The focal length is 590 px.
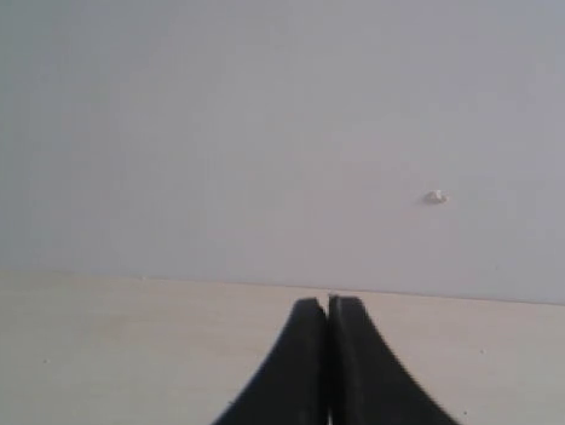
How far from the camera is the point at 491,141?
60.6 cm

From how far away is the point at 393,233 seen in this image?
0.66 m

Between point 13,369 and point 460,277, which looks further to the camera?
point 460,277

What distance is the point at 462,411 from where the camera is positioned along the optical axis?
1.643 ft

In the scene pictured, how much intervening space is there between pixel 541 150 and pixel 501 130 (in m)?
0.05

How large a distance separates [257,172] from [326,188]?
76 millimetres

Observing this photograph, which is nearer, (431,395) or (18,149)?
(431,395)

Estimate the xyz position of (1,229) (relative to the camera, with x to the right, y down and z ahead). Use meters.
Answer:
(-0.309, 0.018, 0.688)

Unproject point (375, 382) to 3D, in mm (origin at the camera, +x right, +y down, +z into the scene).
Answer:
(13, 24, 85)

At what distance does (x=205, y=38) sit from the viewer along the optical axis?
1.907 feet

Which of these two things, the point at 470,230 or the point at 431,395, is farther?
the point at 470,230

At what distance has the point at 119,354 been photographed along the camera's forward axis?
0.57m

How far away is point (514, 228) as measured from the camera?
648 millimetres

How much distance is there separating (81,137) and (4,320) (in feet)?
0.64

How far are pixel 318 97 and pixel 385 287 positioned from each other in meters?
0.24

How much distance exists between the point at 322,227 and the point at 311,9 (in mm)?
234

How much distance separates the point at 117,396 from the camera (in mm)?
508

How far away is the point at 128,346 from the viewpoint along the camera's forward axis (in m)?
0.58

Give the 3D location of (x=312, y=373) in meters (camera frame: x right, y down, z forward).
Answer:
(0.004, 0.023, 0.088)

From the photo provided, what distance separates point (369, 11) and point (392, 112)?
10.3cm

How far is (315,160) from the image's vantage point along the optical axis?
628 mm
